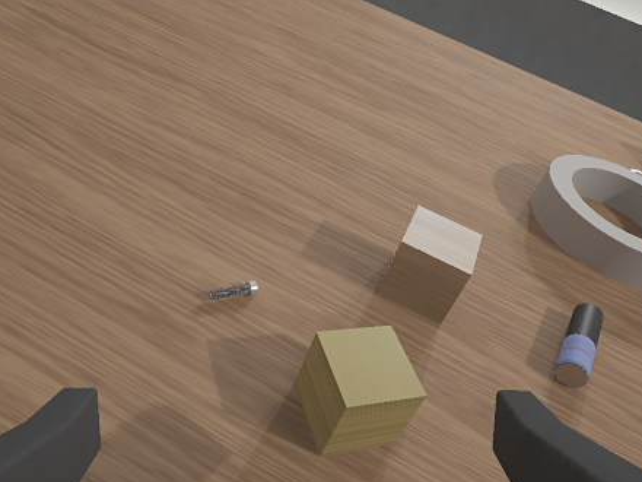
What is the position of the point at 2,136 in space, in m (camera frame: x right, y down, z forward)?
(-0.156, -0.051, 0.286)

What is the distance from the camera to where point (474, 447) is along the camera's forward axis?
0.753ft

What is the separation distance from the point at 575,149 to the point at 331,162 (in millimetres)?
233

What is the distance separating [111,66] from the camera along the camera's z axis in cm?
36.6

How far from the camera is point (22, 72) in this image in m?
0.333

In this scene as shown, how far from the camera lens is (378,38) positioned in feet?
1.768

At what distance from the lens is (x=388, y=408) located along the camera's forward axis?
199mm

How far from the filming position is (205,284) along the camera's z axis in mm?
252

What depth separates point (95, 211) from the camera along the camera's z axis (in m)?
0.266

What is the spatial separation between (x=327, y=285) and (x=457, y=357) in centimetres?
6.6

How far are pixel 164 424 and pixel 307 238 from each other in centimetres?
12.3

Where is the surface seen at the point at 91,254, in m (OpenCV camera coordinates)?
(-0.096, 0.006, 0.246)

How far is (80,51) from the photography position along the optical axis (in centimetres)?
36.9

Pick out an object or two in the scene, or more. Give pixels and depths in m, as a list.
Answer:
- bolt (234, 291): 0.248 m
- block (358, 389): 0.195 m
- battery (579, 346): 0.270 m
